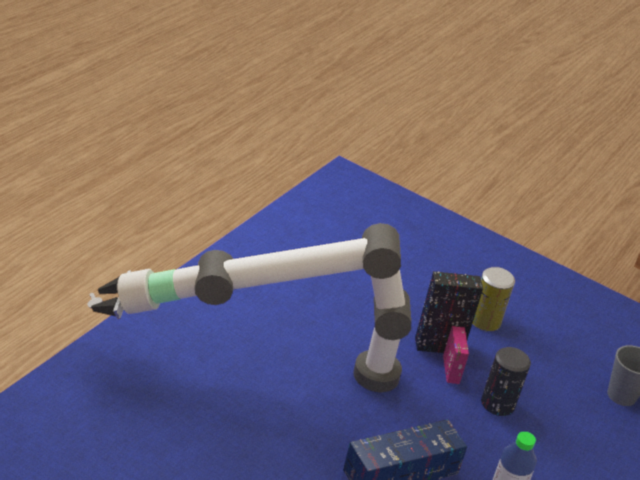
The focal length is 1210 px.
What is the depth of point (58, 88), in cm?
462.9
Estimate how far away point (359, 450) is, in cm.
203.6
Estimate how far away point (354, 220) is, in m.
2.705
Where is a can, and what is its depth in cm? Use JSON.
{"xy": [505, 381], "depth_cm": 221.1}
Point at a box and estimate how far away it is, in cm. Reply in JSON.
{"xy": [455, 355], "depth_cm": 227.5}
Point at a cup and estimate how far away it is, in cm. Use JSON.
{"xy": [625, 376], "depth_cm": 229.7}
